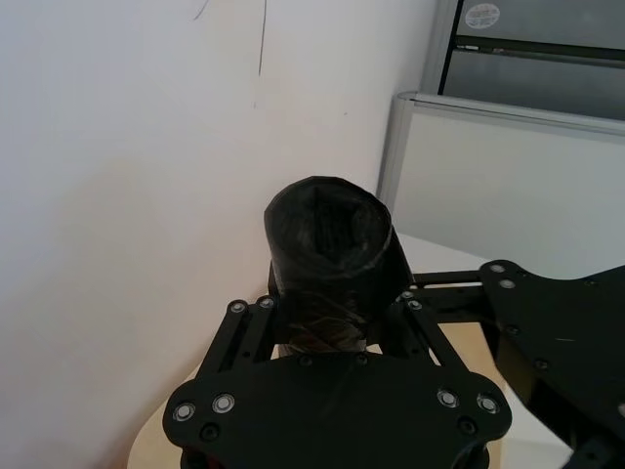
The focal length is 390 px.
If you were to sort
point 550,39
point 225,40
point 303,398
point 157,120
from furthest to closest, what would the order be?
1. point 550,39
2. point 225,40
3. point 157,120
4. point 303,398

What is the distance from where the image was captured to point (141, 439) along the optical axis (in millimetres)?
293

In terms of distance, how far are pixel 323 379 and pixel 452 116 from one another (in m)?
0.659

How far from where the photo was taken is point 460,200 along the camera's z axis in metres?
0.745

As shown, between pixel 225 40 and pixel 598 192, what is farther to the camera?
pixel 598 192

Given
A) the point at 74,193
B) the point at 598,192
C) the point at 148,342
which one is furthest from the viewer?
the point at 598,192

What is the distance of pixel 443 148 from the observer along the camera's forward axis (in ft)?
2.324

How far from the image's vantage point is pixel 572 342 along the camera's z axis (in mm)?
129

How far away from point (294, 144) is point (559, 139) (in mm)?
491

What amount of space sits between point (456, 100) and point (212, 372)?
0.664m

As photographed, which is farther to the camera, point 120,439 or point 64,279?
point 120,439

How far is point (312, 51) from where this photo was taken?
1.254ft

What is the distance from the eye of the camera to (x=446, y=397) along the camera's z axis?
11.1cm

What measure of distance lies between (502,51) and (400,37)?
28.6cm

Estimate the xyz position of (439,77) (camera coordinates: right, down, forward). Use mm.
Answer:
(284, -351, 847)

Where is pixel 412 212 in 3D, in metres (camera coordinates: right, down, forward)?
(0.208, -0.049, 0.793)

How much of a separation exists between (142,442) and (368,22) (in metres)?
0.515

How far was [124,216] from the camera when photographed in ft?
0.775

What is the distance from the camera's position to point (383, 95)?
2.110 feet

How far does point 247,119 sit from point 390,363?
0.252m

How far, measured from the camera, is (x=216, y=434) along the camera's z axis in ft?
0.357

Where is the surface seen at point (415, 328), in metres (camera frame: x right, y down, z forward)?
(0.040, 0.035, 0.147)

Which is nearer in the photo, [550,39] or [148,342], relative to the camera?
[148,342]
